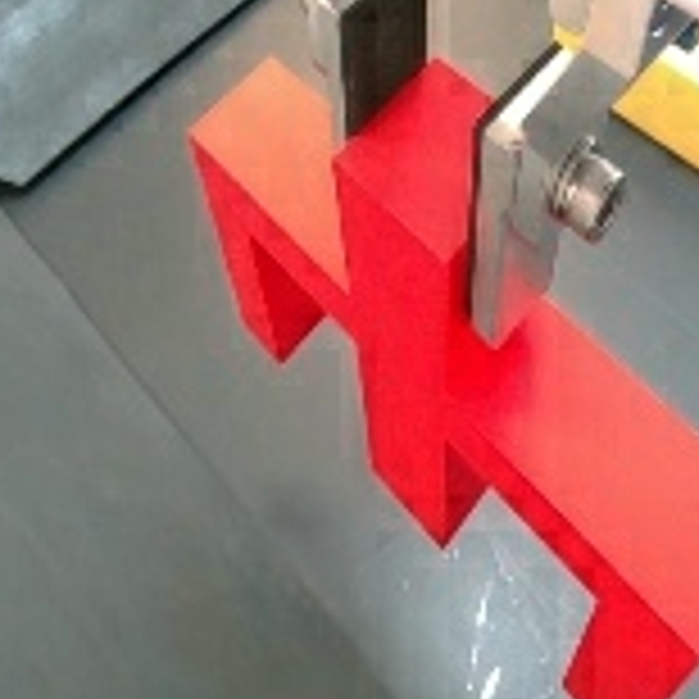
The picture puts the surface at [229, 115] at a depth of 7.6 in.
From the viewpoint of this photo, the surface at [388, 333] is 6.1 in away.
In the comparison between the surface at [306, 442] and the surface at [152, 97], the closer to the camera is the surface at [306, 442].
The estimated depth of the surface at [651, 147] from the camera is 20.1 in.
